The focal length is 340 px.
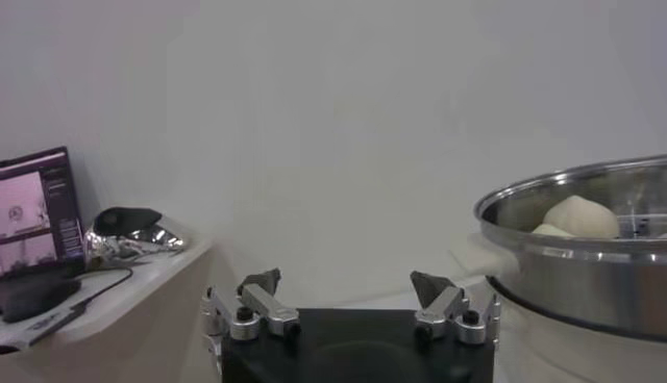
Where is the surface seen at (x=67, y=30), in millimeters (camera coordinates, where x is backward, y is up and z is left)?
(-683, 326, 539)

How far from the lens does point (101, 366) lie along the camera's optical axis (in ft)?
2.592

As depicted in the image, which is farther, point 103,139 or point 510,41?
point 103,139

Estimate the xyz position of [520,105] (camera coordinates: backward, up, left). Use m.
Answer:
(-0.644, 0.165, -0.351)

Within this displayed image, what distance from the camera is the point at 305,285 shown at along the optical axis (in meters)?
0.724

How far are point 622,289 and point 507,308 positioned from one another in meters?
0.114

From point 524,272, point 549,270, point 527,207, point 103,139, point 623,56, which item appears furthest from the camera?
point 103,139

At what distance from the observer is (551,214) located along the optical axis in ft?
1.407

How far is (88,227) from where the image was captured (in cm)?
73.2

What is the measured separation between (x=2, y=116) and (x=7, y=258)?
11.82 inches

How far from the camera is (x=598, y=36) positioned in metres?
0.616

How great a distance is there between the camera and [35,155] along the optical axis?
0.707m

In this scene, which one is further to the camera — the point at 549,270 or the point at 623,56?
the point at 623,56

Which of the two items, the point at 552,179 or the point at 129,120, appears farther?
the point at 129,120

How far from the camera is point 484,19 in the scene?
62.5 cm

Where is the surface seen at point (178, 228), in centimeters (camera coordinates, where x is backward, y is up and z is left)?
(-69.7, -7.3, 31.9)

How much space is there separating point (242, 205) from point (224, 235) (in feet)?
0.251

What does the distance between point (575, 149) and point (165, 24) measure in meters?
0.833

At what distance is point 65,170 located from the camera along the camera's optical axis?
0.703m

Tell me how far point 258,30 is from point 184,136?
25.7cm

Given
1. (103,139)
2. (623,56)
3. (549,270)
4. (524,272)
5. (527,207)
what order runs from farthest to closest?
(103,139)
(623,56)
(527,207)
(524,272)
(549,270)

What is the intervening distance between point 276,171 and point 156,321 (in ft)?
1.440

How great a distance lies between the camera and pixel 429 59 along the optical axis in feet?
2.109
